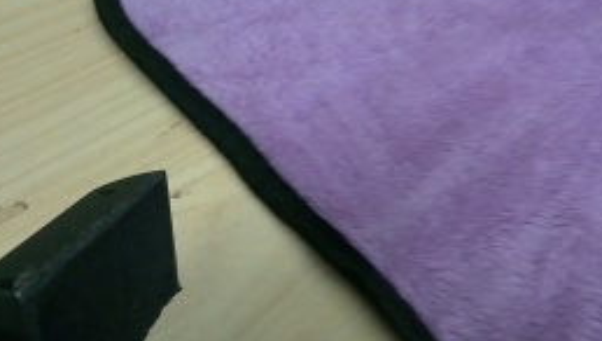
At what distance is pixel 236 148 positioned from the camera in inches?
6.40

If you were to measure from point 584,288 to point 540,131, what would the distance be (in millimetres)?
53

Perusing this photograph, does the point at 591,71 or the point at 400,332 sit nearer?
the point at 400,332

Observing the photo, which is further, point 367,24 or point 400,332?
point 367,24

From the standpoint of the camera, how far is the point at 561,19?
183mm

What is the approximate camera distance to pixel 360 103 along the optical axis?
0.170 metres

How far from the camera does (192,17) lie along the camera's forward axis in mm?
194

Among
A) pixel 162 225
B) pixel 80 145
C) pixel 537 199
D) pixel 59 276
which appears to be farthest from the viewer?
pixel 80 145

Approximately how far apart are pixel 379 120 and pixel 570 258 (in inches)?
2.84

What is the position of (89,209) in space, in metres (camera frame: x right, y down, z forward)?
(-0.032, 0.006, 0.081)

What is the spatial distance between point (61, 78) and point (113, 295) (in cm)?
12.7

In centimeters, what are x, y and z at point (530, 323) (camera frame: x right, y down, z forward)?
(6.2, 4.1, 13.0)

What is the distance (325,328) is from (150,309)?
5.8 cm

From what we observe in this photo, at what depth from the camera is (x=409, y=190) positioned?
0.501ft

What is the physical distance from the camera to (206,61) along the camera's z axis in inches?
7.18

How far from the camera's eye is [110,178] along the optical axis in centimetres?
16.1

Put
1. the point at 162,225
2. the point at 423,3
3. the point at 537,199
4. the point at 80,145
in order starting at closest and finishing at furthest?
the point at 162,225
the point at 537,199
the point at 80,145
the point at 423,3

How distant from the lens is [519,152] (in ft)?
0.513

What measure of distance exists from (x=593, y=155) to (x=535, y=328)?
62mm

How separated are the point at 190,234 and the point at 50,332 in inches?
3.34

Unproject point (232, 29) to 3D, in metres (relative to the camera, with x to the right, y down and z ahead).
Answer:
(-0.025, -0.052, 0.190)

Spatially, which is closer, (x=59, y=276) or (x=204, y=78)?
(x=59, y=276)

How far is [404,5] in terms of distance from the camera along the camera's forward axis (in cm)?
19.2
